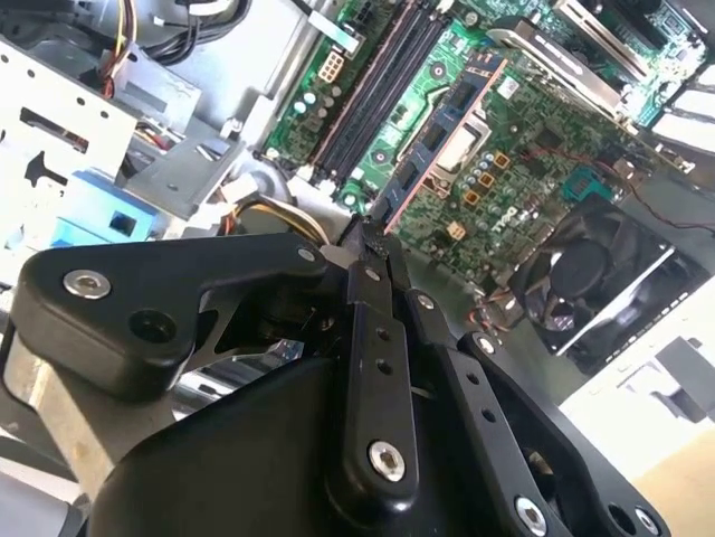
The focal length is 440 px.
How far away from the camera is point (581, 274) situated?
0.950 ft

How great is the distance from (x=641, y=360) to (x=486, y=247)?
0.163 meters

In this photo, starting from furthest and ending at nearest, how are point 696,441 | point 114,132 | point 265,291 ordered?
1. point 696,441
2. point 114,132
3. point 265,291

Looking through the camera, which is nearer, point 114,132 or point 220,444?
point 220,444

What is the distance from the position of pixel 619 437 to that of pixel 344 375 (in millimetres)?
603

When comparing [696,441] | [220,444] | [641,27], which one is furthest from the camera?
[696,441]

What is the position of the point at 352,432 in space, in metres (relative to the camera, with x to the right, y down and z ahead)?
(-0.001, 0.024, 0.065)

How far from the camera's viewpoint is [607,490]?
0.079 m

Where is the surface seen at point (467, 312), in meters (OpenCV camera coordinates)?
(0.092, 0.037, 0.365)

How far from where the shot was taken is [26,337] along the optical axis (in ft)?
0.217

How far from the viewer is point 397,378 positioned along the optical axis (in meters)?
0.082

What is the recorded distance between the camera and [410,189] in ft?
0.538

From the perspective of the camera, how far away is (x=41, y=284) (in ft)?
0.214

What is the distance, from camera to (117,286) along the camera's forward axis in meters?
0.072

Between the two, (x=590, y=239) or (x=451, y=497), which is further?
(x=590, y=239)

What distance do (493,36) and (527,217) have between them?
15.4cm

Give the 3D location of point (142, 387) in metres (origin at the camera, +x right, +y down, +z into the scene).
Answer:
(-0.032, 0.018, 0.066)

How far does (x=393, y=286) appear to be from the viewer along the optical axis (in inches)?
5.08

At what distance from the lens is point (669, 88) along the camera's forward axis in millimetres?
331

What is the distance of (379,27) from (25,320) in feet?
0.984

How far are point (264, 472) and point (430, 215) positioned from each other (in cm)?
33.1

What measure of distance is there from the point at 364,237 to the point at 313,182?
205 millimetres

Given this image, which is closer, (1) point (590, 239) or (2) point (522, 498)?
(2) point (522, 498)
